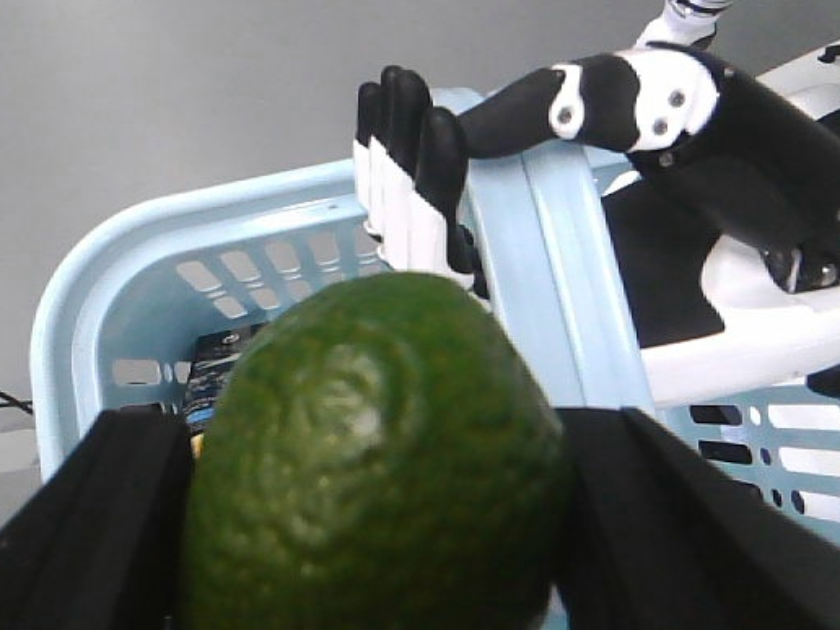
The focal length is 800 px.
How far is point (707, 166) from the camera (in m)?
0.20
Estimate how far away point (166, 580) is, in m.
0.10
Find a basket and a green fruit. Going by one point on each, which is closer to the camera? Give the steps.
Basket: pixel (170, 243), depth ≈ 31.6 cm
Green fruit: pixel (380, 490), depth ≈ 8.7 cm
Compare the depths: 8.7 < 31.6
Closer: green fruit
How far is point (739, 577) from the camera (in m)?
0.07
